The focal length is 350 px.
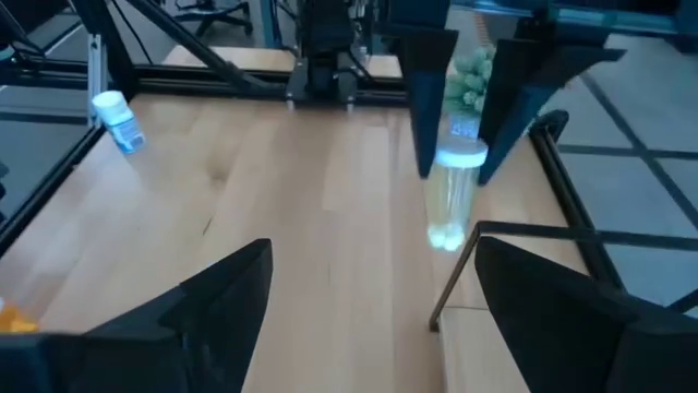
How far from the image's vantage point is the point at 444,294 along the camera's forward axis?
1.073 feet

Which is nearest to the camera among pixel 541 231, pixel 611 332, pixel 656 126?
pixel 611 332

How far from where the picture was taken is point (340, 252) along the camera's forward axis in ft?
1.436

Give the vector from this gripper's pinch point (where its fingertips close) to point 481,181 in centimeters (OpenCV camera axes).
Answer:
(6.1, -2.6, 8.0)

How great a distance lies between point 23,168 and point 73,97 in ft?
0.702

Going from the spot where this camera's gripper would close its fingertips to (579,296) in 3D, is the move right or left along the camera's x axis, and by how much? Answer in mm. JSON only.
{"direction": "right", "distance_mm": 36}

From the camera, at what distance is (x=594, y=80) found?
2.426m

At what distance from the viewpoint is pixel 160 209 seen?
47.7cm

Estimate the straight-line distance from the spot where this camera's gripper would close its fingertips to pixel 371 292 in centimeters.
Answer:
30.8

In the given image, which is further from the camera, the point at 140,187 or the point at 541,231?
the point at 140,187

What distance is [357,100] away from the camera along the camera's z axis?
2.105ft

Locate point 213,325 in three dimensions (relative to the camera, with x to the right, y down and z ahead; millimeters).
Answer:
(-26, 25, 68)

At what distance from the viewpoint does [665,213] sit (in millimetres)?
1610

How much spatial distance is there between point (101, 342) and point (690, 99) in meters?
3.244

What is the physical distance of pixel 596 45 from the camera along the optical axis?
5.54 inches

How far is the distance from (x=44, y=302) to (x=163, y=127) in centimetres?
31.8

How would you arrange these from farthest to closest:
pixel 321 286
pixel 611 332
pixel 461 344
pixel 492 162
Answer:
pixel 321 286 > pixel 461 344 > pixel 492 162 > pixel 611 332

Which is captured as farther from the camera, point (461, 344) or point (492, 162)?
point (461, 344)

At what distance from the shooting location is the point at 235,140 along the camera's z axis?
57.8 centimetres

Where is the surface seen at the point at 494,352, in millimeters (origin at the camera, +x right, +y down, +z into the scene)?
(132, 140, 315)

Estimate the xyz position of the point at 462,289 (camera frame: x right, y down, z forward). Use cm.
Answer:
(13.3, 10.8, 40.6)

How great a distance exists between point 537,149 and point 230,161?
0.494m

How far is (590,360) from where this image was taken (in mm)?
67

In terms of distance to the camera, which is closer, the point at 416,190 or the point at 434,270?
the point at 434,270

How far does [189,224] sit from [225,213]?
4.7cm

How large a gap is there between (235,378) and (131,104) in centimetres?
70.1

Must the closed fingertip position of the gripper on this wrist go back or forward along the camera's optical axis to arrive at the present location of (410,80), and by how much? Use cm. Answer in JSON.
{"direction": "forward", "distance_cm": 4.7}
